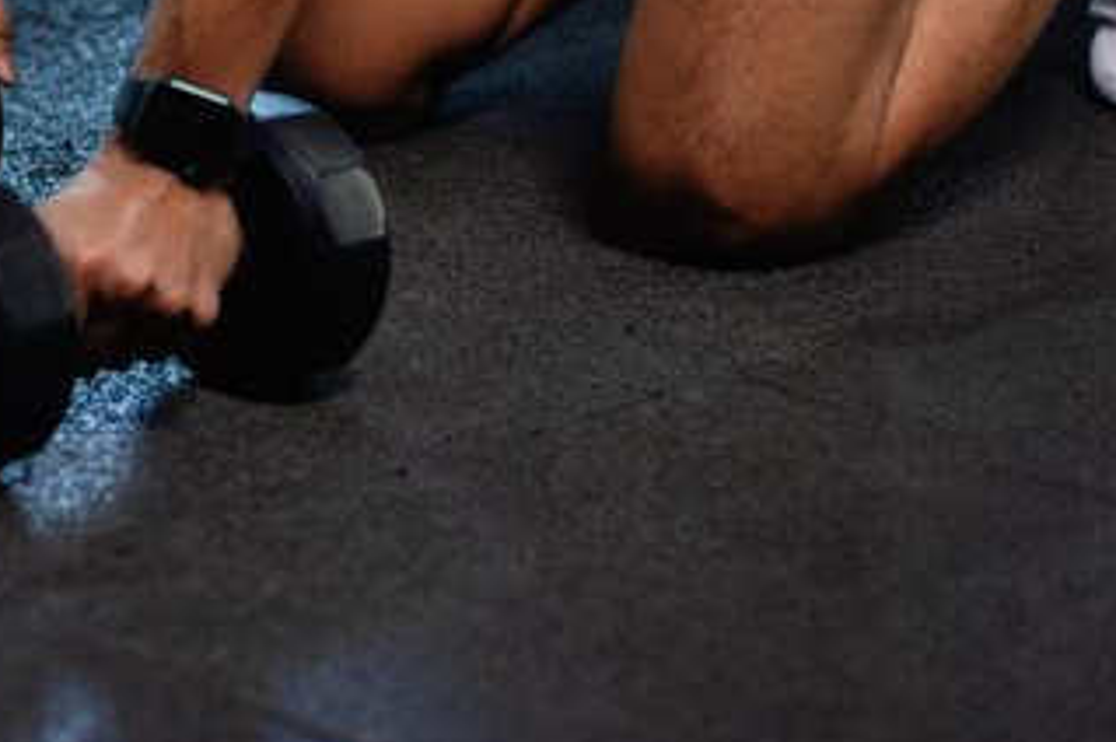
How wide does the black smartwatch measure?
A) 0.04 m B) 0.07 m
A)
what is distance between the black dumbbell at x=8, y=299 and the black smartwatch at x=180, y=127
A) 0.16 m B) 0.09 m
A)
I'd like the distance from the camera to the black smartwatch.
A) 2.29 m B) 1.27 m
A)
How far off is the black dumbbell at x=8, y=299 from whoever took this picture?
A) 2.17 m B) 4.76 m
A)
